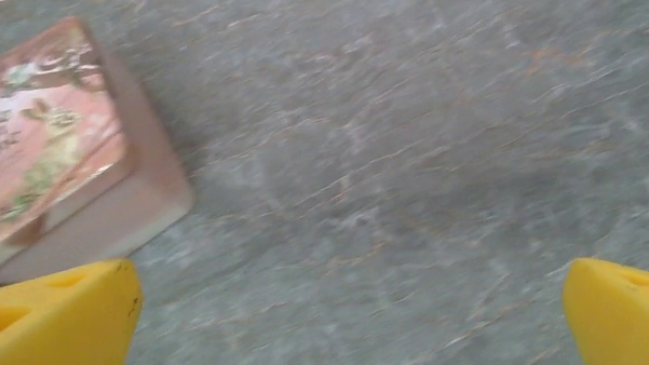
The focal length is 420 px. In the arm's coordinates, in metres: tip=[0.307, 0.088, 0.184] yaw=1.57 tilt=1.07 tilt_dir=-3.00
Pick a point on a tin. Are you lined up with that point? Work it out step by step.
Tin: at (65, 135)
Where the gripper would land if lowered straight down: (430, 353)
Gap right in the picture ~ -0.209 m
Gap up in the picture ~ 0.119 m
Picture right, in the arm's axes = (cos(yaw), sin(yaw)) = (cos(1.57), sin(1.57)) = (0.001, 1.000)
Picture up, in the arm's axes = (-sin(yaw), cos(yaw)) = (-1.000, 0.001)
Move = gap right * picture right + gap up * picture up = -0.209 * (0.001, 1.000) + 0.119 * (-1.000, 0.001) = (-0.119, -0.209) m
Target = tip + move = (0.307, 0.088) + (-0.119, -0.209) = (0.188, -0.121) m
Distance to move = sqrt((-0.119)**2 + (-0.209)**2) = 0.241 m
Lined up (within 0.02 m)? 0.241 >= 0.02, so no
